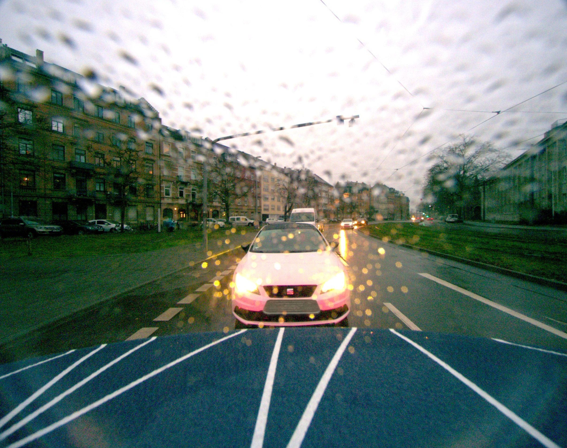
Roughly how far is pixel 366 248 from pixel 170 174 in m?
37.3

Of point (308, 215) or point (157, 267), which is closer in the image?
point (157, 267)

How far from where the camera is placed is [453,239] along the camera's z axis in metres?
13.6

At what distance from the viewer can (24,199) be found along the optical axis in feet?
78.1

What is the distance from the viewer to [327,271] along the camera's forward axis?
322cm

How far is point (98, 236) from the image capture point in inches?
698

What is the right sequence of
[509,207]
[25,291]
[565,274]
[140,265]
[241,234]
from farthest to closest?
[509,207], [241,234], [140,265], [565,274], [25,291]

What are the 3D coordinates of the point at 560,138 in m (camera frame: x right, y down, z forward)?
(36.25, -11.14, 27.81)

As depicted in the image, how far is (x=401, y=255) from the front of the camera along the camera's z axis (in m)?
8.86

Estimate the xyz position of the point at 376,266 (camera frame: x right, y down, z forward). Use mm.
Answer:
(3059, 1397, 7050)

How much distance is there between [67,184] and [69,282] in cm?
3081

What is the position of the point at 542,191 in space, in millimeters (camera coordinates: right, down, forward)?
(40507, -5166, 33426)

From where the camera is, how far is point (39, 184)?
2469 cm

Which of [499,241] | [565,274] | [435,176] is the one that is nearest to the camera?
[565,274]

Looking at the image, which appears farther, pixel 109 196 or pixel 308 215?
pixel 109 196

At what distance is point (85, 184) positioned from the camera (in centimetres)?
2826

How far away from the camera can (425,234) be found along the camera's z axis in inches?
674

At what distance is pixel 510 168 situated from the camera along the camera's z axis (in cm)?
4621

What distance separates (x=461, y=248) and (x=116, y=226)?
25.1 meters

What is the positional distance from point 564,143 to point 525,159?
12.5 meters

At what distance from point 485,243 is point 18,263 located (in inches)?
821

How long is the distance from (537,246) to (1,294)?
18.8m

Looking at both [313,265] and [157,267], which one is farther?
[157,267]
